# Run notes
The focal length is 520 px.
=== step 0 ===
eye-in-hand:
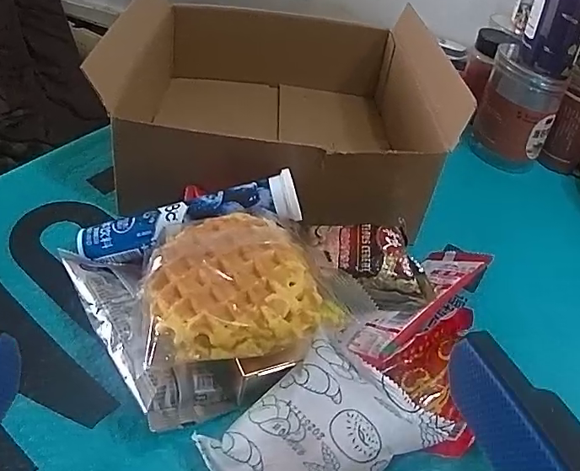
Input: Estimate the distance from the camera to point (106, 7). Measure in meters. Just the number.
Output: 0.939
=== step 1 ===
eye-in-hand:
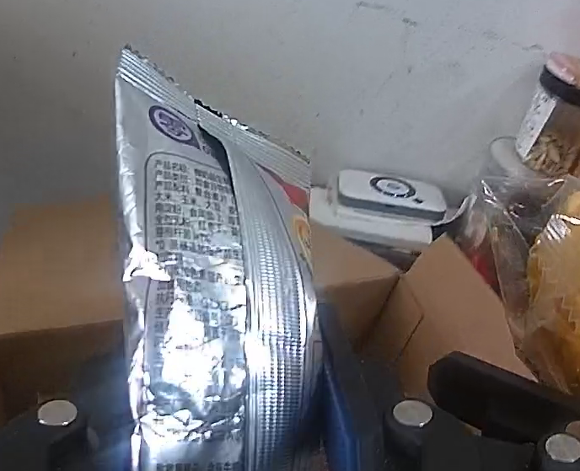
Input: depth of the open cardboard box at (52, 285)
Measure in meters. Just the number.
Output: 0.263
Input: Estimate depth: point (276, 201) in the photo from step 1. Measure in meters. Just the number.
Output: 0.118
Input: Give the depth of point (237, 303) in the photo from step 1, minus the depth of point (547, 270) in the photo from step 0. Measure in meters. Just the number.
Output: -0.308
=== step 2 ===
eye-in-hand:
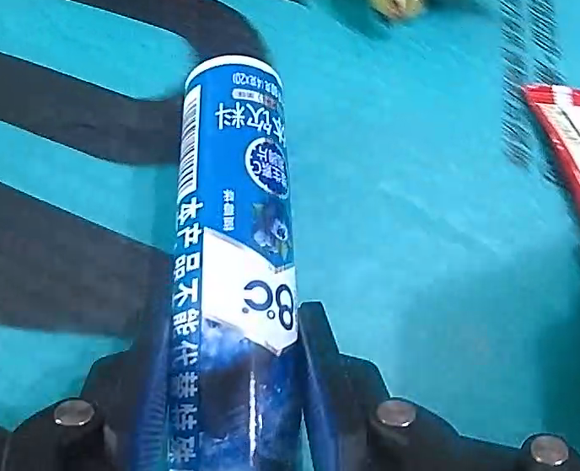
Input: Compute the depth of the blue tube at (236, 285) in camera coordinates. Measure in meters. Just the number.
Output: 0.106
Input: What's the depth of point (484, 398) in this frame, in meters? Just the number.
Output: 0.139
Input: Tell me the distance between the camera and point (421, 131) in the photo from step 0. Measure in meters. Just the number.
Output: 0.408
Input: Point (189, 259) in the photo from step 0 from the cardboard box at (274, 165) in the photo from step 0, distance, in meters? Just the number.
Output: 0.104
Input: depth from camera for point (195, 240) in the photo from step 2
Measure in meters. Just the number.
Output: 0.112
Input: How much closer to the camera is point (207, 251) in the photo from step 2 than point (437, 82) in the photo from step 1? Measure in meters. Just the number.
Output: 0.309
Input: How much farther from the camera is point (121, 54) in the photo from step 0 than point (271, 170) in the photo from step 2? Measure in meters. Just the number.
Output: 0.235
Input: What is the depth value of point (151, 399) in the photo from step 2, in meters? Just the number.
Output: 0.089
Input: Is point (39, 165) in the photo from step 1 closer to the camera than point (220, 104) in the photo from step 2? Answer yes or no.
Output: No
